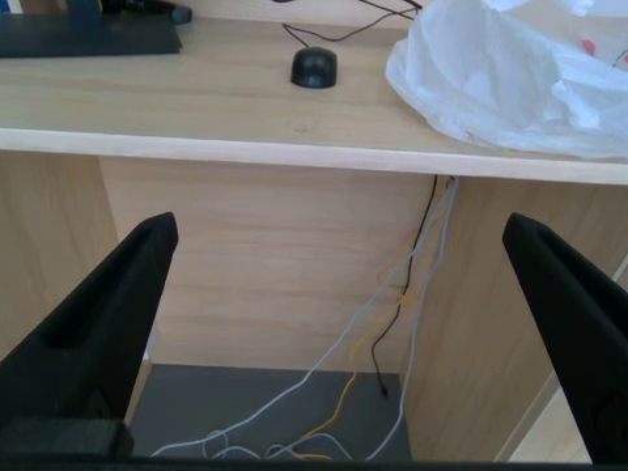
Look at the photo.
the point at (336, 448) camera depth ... 1.12 m
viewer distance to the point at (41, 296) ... 0.75 m
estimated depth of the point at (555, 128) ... 0.31 m
